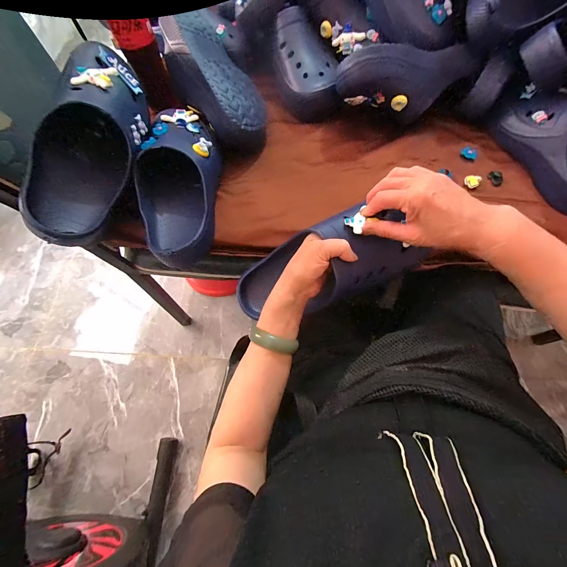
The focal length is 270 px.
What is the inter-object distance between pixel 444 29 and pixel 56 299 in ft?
4.607

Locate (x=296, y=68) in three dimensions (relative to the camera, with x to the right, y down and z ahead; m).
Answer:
(0.025, -0.394, 0.490)

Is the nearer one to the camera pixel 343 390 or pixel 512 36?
pixel 343 390

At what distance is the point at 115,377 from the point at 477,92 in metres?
1.199

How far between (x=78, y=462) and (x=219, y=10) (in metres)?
1.267

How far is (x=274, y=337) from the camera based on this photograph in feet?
1.083

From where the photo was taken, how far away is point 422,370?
0.947ft

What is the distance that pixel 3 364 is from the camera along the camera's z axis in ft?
3.167

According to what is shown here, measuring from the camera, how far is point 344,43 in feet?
1.644

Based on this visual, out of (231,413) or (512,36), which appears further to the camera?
(512,36)

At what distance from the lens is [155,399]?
35.21 inches

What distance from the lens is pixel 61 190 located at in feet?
1.163

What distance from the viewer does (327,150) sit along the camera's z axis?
0.478 metres

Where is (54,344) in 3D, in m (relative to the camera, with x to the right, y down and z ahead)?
(-0.819, 0.220, 0.957)

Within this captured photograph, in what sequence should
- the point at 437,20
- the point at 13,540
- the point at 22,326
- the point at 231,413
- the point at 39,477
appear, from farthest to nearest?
the point at 22,326 → the point at 39,477 → the point at 437,20 → the point at 13,540 → the point at 231,413

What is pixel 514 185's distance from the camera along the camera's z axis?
1.418ft

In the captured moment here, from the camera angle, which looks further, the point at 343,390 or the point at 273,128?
the point at 273,128

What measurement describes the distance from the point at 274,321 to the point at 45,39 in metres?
2.656

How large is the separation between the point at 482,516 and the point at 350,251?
24.3 cm

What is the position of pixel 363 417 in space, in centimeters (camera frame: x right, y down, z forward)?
(8.1, 13.5, 27.1)

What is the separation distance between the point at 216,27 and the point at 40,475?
4.085 ft

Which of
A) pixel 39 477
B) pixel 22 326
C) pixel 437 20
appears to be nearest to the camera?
pixel 437 20

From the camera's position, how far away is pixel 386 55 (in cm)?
40.4
